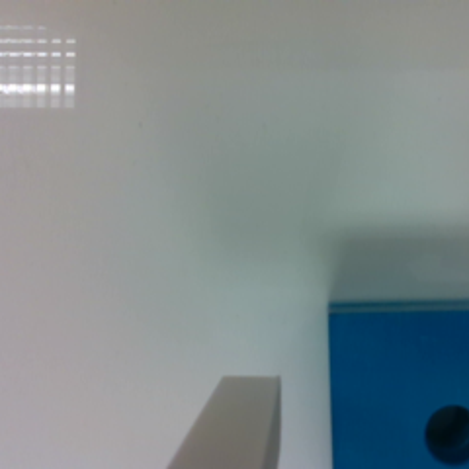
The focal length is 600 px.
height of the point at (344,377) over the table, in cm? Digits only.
2.8
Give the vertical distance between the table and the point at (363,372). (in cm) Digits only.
2.8
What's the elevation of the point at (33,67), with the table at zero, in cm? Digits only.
0.0
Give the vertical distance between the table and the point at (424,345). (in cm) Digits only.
2.8
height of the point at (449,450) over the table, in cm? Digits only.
2.1
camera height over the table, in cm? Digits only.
20.1
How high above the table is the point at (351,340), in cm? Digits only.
2.8
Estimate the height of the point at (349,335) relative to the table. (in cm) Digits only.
2.8
